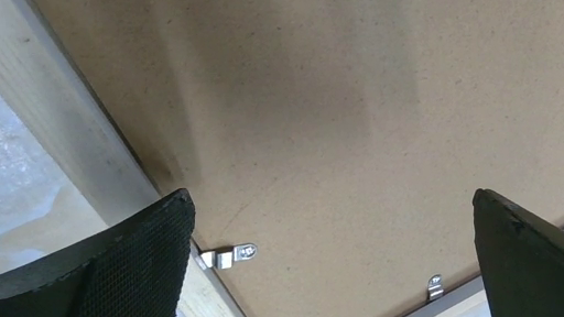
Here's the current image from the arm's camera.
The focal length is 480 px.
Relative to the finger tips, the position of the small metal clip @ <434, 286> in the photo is lower.
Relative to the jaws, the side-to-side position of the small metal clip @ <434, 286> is 0.056 m right.
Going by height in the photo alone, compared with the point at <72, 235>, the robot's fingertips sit higher.
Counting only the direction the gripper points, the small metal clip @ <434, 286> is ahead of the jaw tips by 0.027 m.
